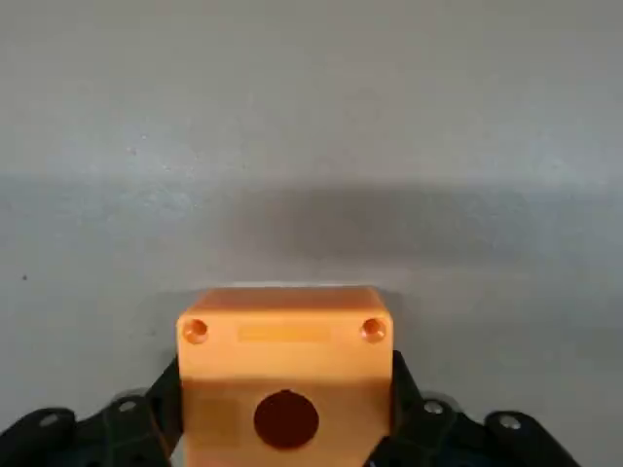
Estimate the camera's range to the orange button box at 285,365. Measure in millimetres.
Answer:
121 mm
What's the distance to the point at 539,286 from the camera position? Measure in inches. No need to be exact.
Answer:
6 in
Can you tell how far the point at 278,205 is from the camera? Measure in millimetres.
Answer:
151 mm
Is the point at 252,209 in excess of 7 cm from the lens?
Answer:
yes
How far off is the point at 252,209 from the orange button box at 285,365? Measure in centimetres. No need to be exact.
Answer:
6 cm
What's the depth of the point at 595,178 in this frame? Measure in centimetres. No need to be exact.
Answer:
15 cm
